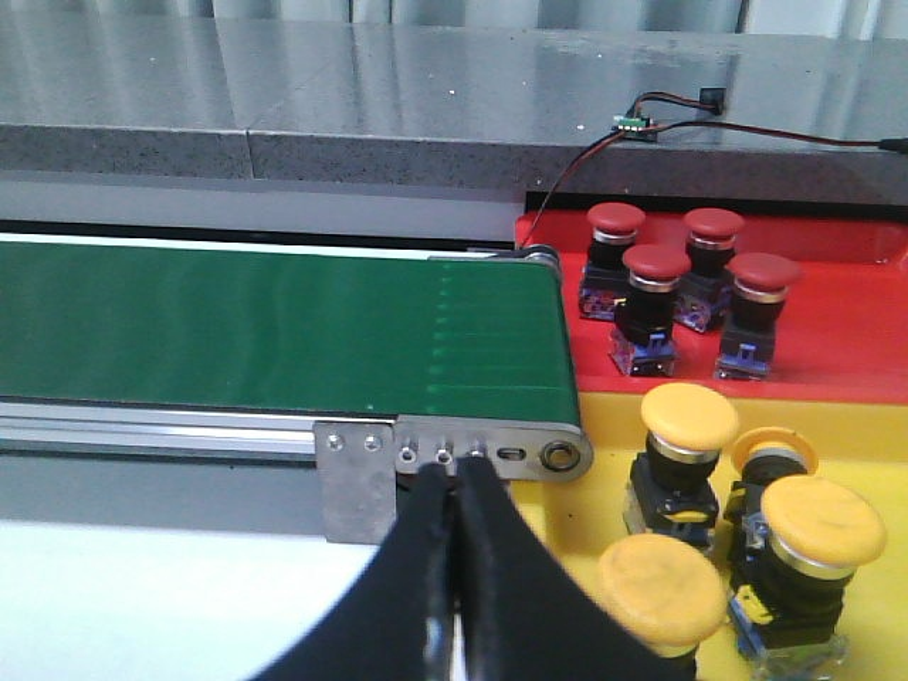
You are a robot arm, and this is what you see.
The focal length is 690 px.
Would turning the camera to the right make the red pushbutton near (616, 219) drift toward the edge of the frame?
No.
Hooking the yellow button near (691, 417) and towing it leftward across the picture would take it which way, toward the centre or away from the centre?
Toward the centre.
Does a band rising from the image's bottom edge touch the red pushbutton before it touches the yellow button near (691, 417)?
No.
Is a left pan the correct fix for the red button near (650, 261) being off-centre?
No.
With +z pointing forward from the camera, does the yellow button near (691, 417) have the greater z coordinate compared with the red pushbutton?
No.
